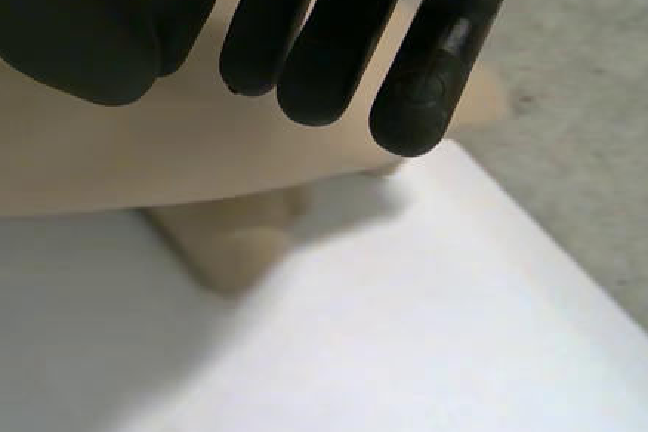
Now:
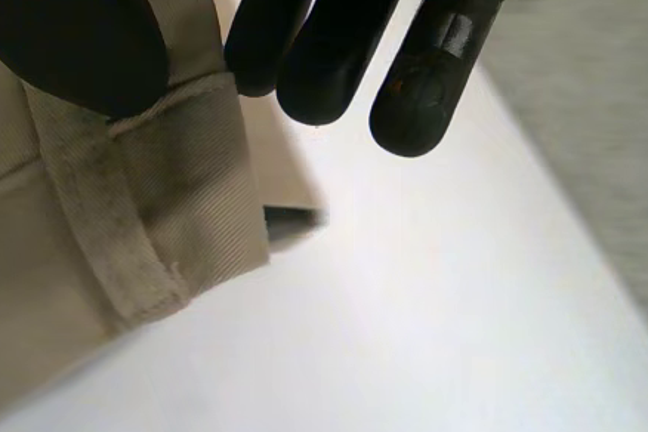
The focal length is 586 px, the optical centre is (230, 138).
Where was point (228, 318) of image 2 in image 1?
[470, 314]
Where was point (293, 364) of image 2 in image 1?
[552, 361]
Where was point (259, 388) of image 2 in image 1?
[529, 393]
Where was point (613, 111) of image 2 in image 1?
out of view
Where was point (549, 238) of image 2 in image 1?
out of view
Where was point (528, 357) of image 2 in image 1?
out of view
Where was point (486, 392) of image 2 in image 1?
out of view
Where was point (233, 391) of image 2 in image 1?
[504, 400]
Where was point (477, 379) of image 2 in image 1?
out of view
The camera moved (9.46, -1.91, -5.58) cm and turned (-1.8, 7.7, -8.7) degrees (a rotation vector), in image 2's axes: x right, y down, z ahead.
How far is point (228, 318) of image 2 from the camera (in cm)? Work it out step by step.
In image 1: (470, 314)
Lens distortion: small
Corrected for the turn = (470, 314) rotated by (1.8, -7.7, 8.7) degrees = (355, 314)
Parallax in x = 355 - 228 = 127 px
Pixels from centre = 355 - 230 = 125 px
Depth = (focal length * move right - pixels from centre * move ahead) / parallax = (586 * 9.46 - 125 * (-5.58)) / 127 = (5543.56 - (-697.5)) / 127 = 6241.06 / 127 = 49.1 cm
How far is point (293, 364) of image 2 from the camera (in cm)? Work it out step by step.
In image 1: (552, 361)
Lens distortion: small
Corrected for the turn = (552, 361) rotated by (1.8, -7.7, 8.7) degrees = (421, 365)
Parallax in x = 421 - 293 = 128 px
Pixels from centre = 421 - 230 = 191 px
Depth = (focal length * move right - pixels from centre * move ahead) / parallax = (586 * 9.46 - 191 * (-5.58)) / 128 = (5543.56 - (-1065.78)) / 128 = 6609.34 / 128 = 51.6 cm
